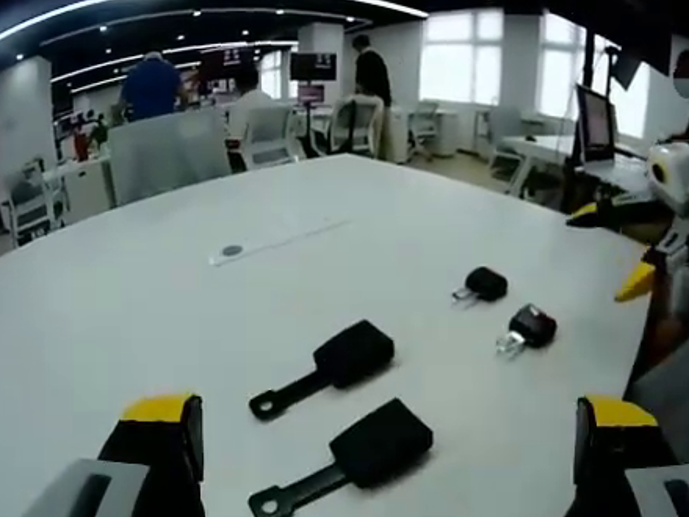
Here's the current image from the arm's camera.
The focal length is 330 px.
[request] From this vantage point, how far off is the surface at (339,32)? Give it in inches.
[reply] Approx. 210.9 in.
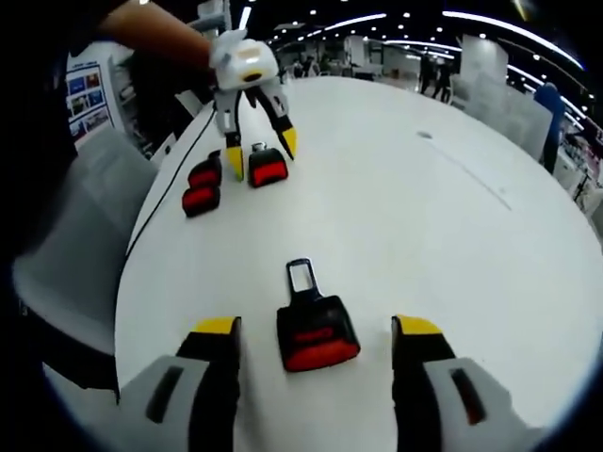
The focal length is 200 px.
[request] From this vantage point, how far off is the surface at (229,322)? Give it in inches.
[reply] Approx. 3.7 in.
